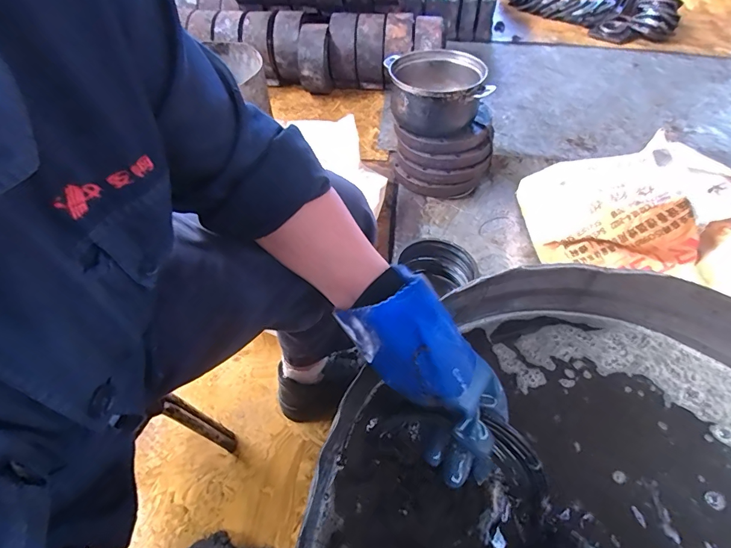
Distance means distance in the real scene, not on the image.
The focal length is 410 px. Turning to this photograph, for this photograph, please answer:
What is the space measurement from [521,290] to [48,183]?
1.417 ft

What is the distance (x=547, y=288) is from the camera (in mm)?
469

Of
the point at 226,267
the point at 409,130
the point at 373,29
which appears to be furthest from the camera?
the point at 373,29

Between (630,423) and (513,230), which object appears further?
(513,230)

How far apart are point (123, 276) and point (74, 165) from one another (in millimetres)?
82

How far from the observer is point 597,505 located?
385mm

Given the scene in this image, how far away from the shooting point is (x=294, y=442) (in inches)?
28.08

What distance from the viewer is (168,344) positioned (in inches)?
16.22

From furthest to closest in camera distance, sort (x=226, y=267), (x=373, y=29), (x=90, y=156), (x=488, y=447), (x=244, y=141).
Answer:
1. (x=373, y=29)
2. (x=226, y=267)
3. (x=488, y=447)
4. (x=244, y=141)
5. (x=90, y=156)

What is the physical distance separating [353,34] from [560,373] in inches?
45.88

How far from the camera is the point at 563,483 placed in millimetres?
397

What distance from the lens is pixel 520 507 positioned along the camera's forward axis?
1.261 ft

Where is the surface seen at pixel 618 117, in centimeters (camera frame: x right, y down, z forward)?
(74.1, -45.8, 120.6)

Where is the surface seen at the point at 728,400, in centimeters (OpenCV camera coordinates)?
(38.3, 13.3, 43.4)

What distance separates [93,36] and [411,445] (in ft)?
1.34

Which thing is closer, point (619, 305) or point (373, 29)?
point (619, 305)

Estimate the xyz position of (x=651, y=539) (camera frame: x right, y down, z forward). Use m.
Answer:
(0.255, 0.237, 0.367)

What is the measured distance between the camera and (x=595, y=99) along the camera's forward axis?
4.204 ft

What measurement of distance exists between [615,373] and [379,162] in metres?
0.83

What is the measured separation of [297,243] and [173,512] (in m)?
0.55

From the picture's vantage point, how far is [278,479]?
0.68 meters

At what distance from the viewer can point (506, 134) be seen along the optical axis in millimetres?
1200

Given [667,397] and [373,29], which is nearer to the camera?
[667,397]
